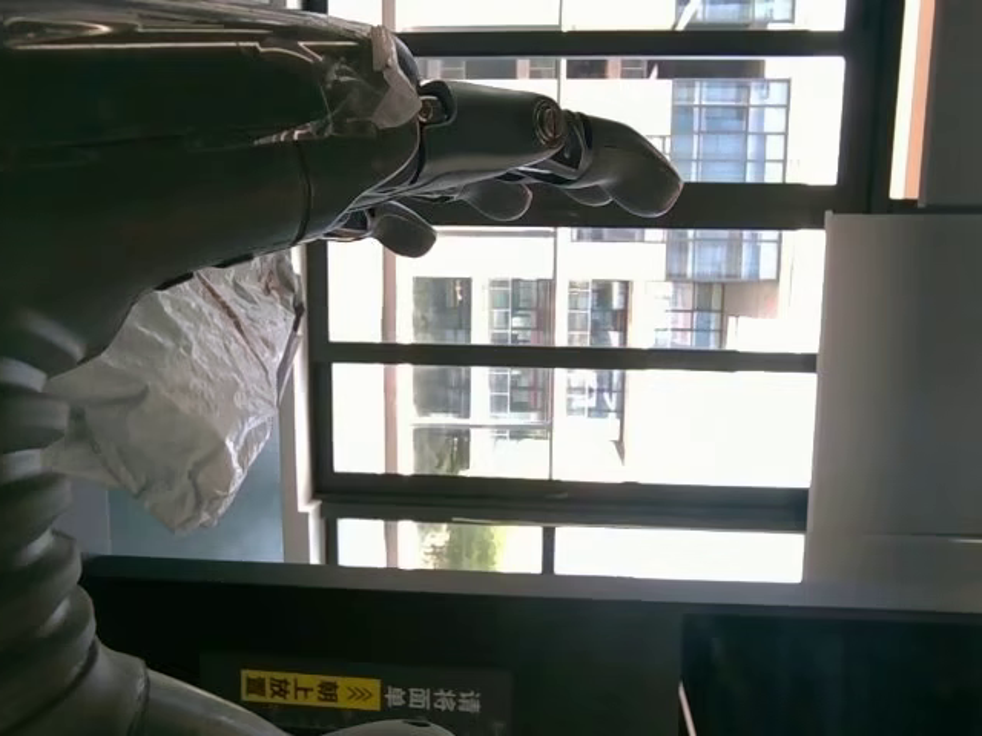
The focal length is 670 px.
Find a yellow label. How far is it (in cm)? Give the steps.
Location: (278, 689)
Edge pixels: (242, 685), (379, 695)
Apparent span = sqrt((379 - 242)**2 + (695 - 685)**2) = 137 px
Physical span ~ 8.5 cm
Distance from the camera = focal length * physical span / apparent span = 670 * 8.5 / 137 = 41.6 cm
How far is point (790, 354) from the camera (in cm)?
196.5
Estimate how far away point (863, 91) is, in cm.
184.2
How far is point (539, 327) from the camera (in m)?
2.084
